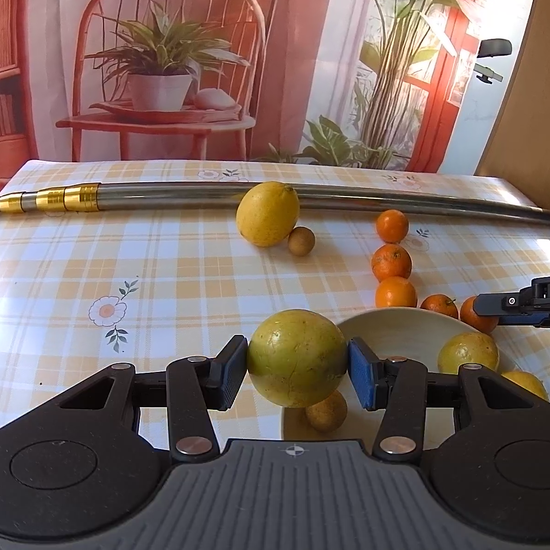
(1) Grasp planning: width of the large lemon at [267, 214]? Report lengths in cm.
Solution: I'd estimate 5.3cm.
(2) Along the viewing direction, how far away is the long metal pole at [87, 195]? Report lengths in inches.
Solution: The long metal pole at [87, 195] sits about 12.3in away.
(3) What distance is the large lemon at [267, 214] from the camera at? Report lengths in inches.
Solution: The camera is 11.6in from the large lemon at [267, 214].
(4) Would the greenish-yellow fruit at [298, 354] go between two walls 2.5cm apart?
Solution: no
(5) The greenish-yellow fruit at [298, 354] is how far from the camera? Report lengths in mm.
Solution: Roughly 124mm from the viewpoint.
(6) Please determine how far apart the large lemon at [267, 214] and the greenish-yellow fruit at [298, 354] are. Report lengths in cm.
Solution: About 18.7cm apart.
